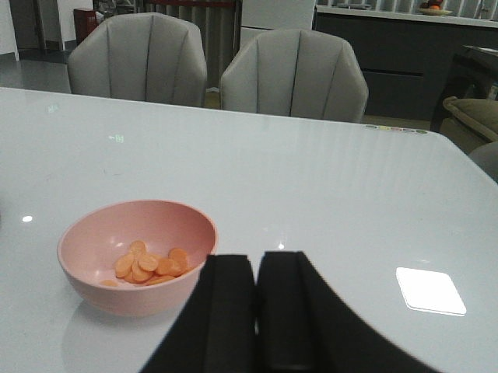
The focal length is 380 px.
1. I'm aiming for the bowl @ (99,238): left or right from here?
Left
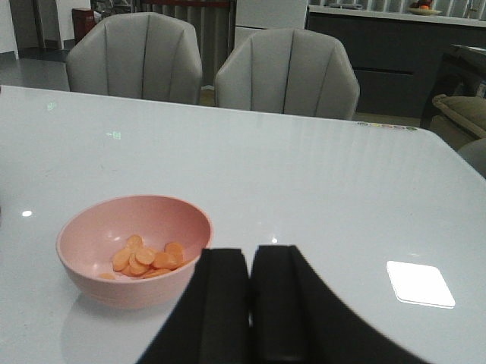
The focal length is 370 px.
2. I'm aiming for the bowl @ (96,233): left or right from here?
Left
